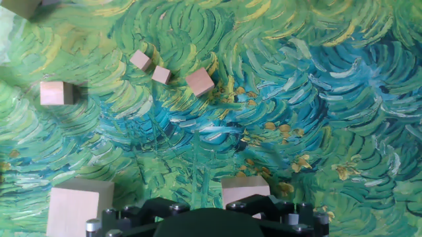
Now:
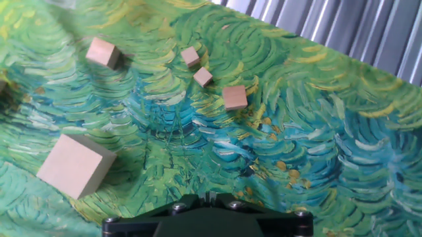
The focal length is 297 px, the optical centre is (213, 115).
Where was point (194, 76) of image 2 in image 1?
[152, 77]
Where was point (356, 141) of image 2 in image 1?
[331, 73]
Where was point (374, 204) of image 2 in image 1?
[370, 124]
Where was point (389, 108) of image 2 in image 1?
[350, 28]
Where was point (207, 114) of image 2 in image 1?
[181, 108]
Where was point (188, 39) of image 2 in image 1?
[132, 44]
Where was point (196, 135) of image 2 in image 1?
[180, 132]
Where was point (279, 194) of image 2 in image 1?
[278, 153]
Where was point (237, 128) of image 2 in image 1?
[215, 110]
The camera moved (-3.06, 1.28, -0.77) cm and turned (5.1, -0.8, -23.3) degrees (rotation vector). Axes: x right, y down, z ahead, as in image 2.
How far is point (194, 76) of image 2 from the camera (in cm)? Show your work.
Same point in image 1: (152, 77)
Lens distortion: small
Without the rotation = (152, 77) rotated by (-5.1, 0.8, 23.3) degrees = (171, 83)
Disparity in x = 171 - 194 = -23 px
Pixels from centre = 171 - 213 = -42 px
Depth = (focal length * move right - pixels from centre * move ahead) / disparity = (297 * (-3.06) - (-42) * (-0.77)) / (-23) = (-908.82 - 32.34) / (-23) = -941.16 / (-23) = 40.9 cm
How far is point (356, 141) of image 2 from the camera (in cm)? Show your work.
Same point in image 1: (331, 73)
Lens distortion: small
Without the rotation = (331, 73) rotated by (-5.1, 0.8, 23.3) degrees = (337, 150)
Disparity in x = 337 - 356 = -19 px
Pixels from centre = 337 - 213 = 124 px
Depth = (focal length * move right - pixels from centre * move ahead) / disparity = (297 * (-3.06) - 124 * (-0.77)) / (-19) = (-908.82 - (-95.48)) / (-19) = -813.34 / (-19) = 42.8 cm
